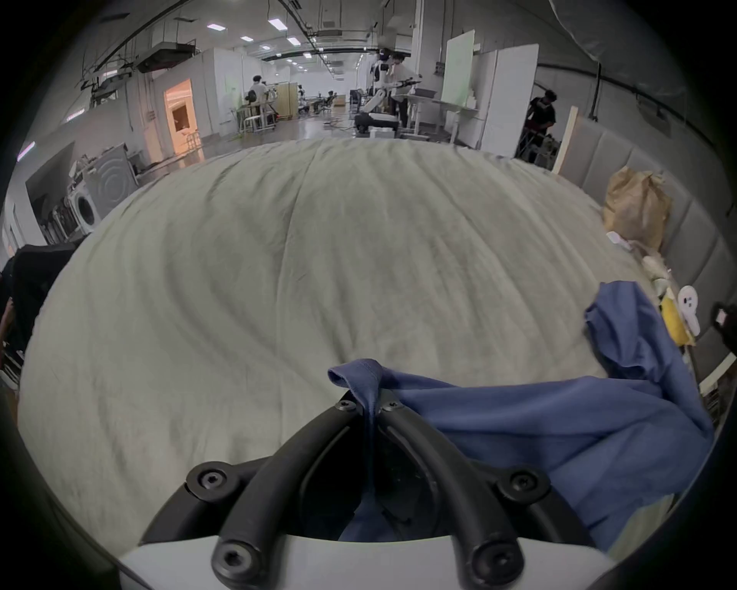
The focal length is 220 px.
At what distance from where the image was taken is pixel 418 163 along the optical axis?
404 mm

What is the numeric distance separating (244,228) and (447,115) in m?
5.051

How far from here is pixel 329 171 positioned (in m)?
0.343

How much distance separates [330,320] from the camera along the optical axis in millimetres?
150

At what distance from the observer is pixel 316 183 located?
30.7 cm

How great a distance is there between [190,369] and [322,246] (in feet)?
0.509

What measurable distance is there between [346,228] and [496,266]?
16.1 cm

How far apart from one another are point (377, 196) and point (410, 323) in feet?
0.649

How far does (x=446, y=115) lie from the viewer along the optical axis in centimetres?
332.2

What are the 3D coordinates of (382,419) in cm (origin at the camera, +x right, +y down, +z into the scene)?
(0.5, 4.9, 7.8)

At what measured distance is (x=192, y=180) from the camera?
1.237ft

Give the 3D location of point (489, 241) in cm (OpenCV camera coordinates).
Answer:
(14.2, -6.4, 22.7)

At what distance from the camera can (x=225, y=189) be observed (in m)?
0.311

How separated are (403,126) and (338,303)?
4.334 m

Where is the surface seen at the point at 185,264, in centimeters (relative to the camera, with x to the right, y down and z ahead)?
(-20.0, -3.5, 18.2)

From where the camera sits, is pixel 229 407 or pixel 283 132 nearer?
pixel 229 407

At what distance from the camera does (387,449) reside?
0.242 ft

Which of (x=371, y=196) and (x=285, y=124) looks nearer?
(x=371, y=196)

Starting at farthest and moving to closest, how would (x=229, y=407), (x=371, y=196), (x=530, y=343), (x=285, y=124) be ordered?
(x=285, y=124)
(x=371, y=196)
(x=530, y=343)
(x=229, y=407)

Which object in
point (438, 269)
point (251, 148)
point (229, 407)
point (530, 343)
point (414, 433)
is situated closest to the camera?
point (414, 433)

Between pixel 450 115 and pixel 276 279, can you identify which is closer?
pixel 276 279

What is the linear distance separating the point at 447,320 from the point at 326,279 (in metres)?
0.100

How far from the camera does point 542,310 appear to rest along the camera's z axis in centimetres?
16.5
